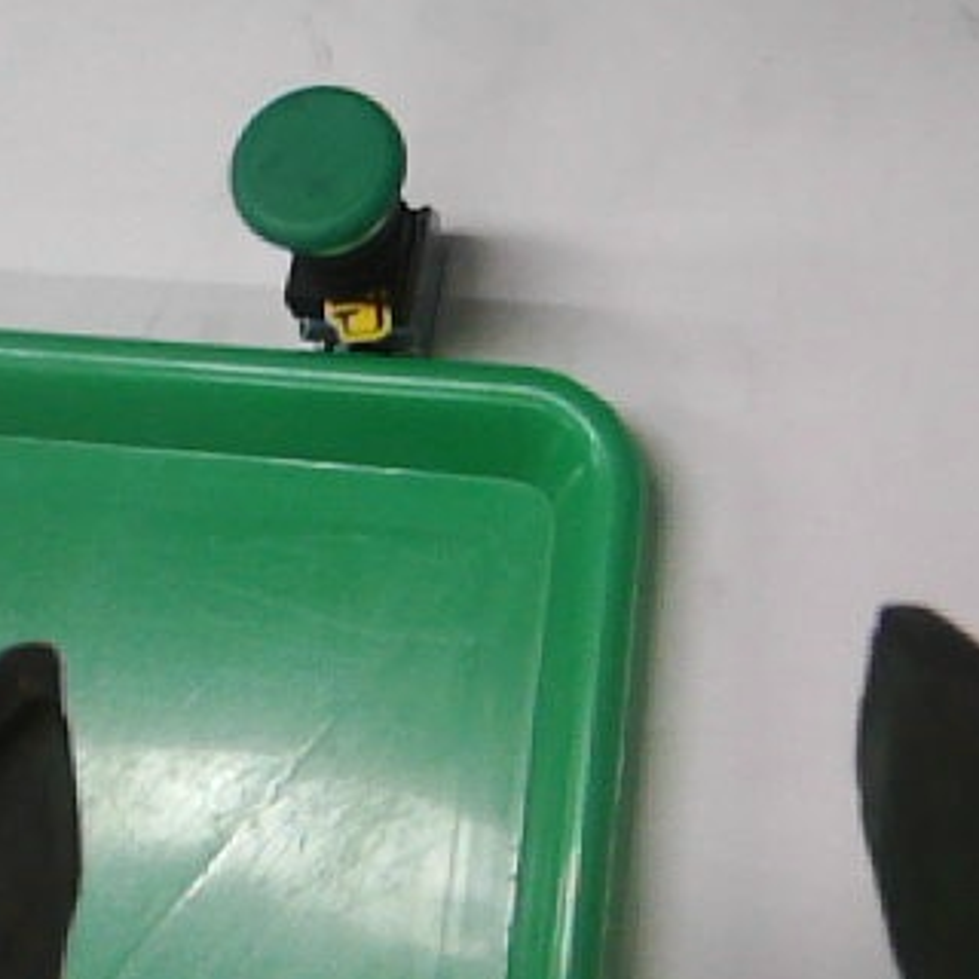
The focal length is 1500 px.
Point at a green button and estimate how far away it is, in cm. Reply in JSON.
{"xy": [319, 163], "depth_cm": 31.6}
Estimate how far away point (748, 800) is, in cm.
32.8
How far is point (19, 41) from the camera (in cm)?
43.5
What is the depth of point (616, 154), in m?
0.393
